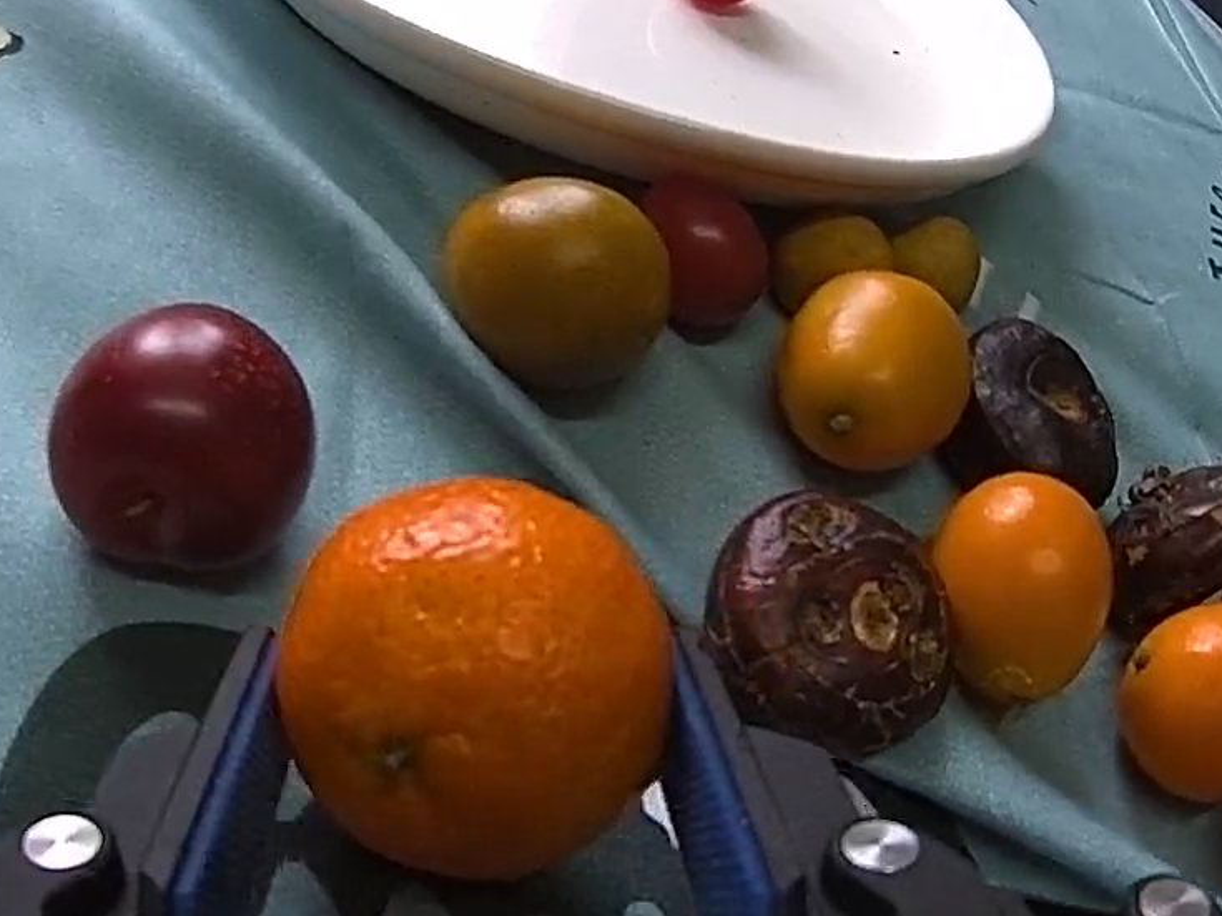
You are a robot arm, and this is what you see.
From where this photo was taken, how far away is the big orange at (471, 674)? 9.8 cm.
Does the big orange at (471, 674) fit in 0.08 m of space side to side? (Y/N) Y.
